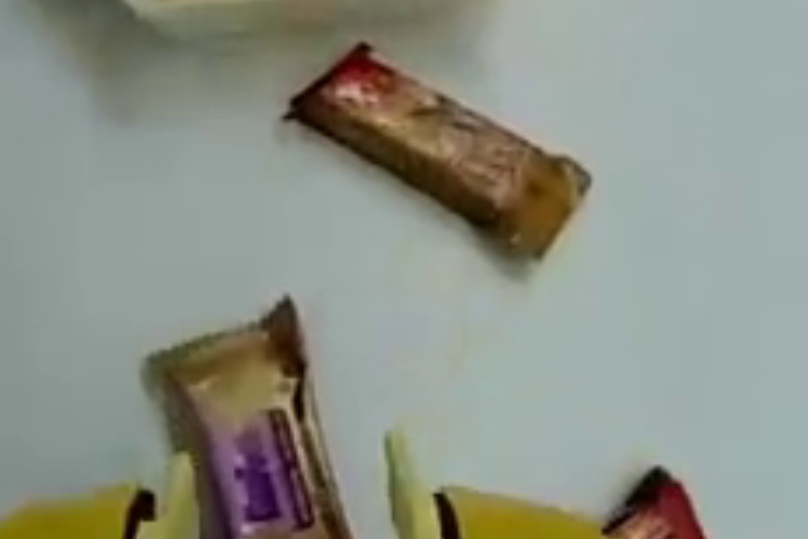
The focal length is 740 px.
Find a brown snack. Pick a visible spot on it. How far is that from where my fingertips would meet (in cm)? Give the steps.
Where the fingertips would meet: at (359, 473), depth ≈ 12.8 cm
Brown snack: at (515, 190), depth ≈ 19.7 cm
Ahead = object depth − fingertip depth = 19.7 − 12.8 = 6.9 cm
Right of the fingertips ≈ 4.8 cm
Down from the fingertips ≈ -5.0 cm
Distance = √(ahead² + right² + down²) = √(6.9² + 4.8² + (-5.0)²) = 9.8 cm
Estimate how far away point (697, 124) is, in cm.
22.6
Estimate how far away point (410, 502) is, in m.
0.100
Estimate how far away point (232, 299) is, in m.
0.194
